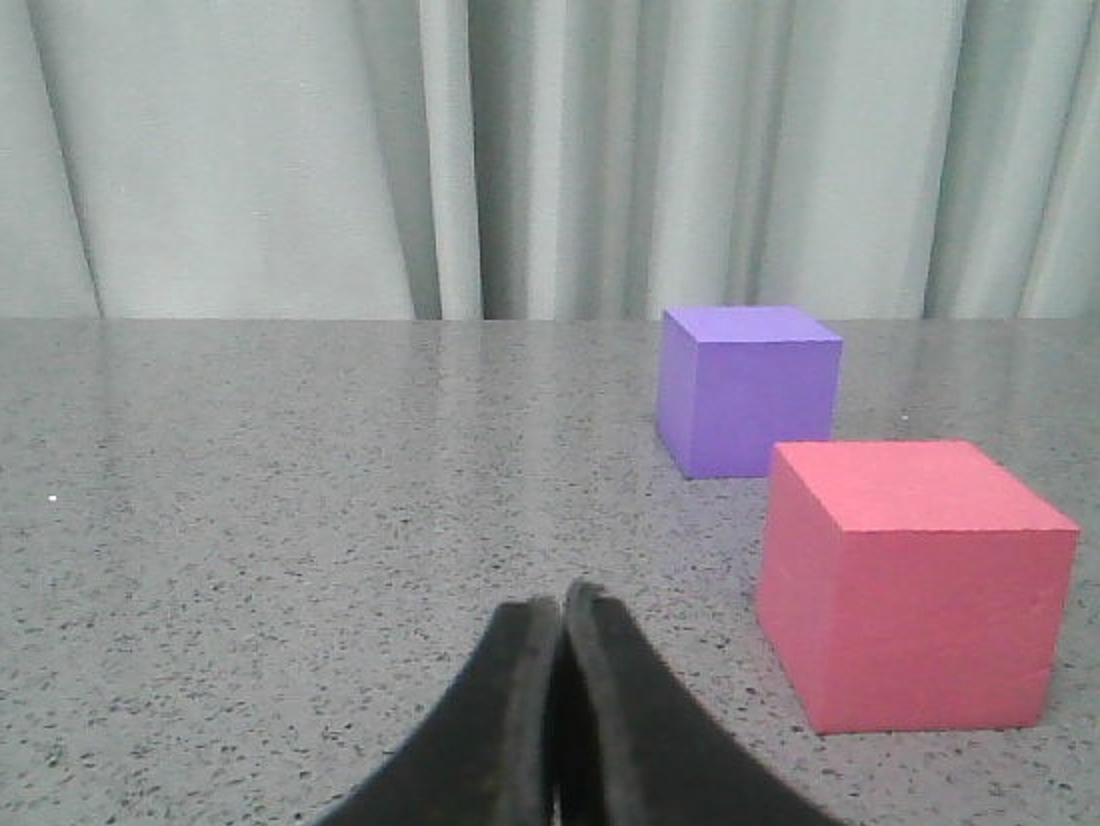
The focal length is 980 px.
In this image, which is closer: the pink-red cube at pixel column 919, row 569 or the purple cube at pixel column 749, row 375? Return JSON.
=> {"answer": "pink-red cube"}
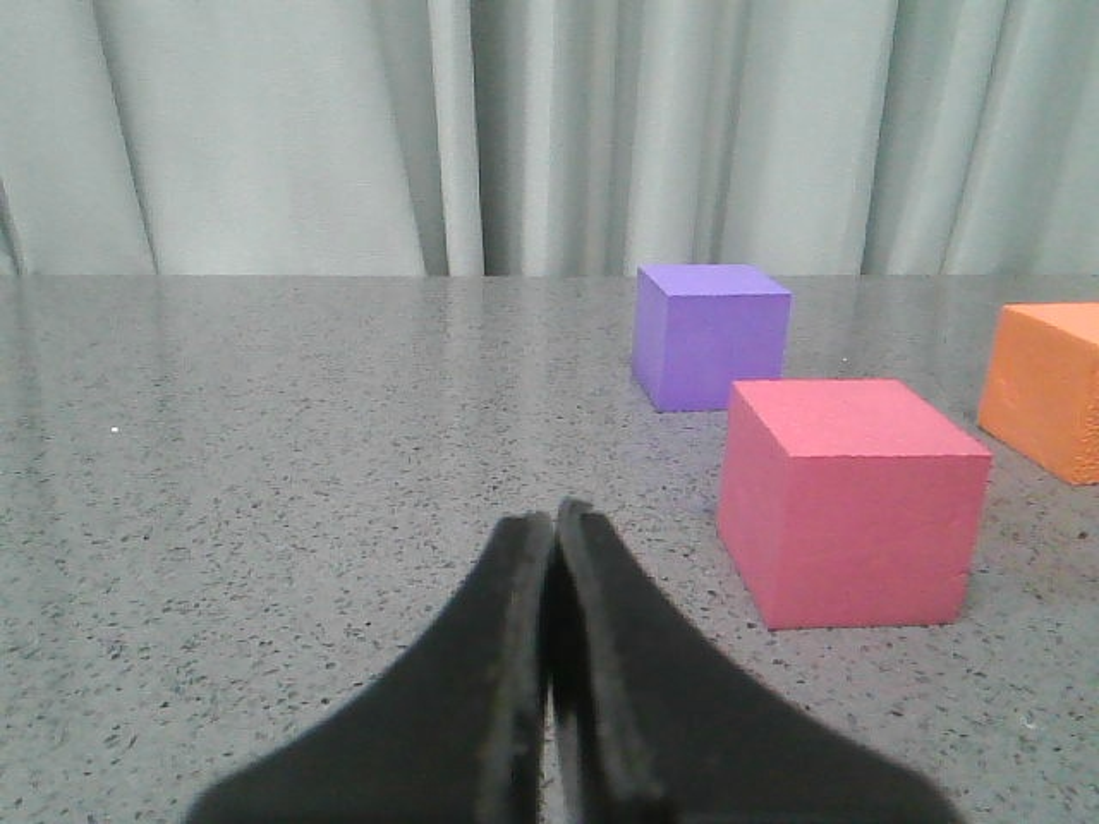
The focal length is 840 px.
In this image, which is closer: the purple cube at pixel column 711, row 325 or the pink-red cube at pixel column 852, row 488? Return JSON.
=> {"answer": "pink-red cube"}
